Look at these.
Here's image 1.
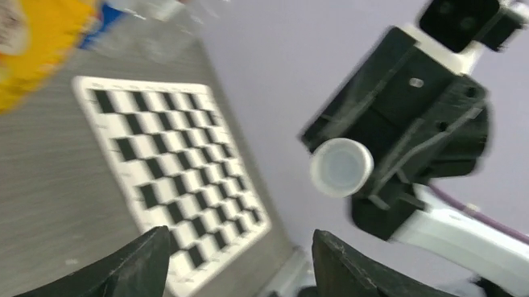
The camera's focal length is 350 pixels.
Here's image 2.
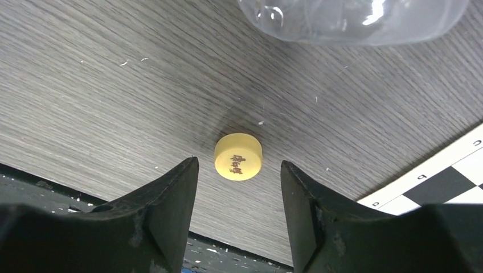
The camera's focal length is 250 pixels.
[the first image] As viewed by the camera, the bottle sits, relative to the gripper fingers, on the left.
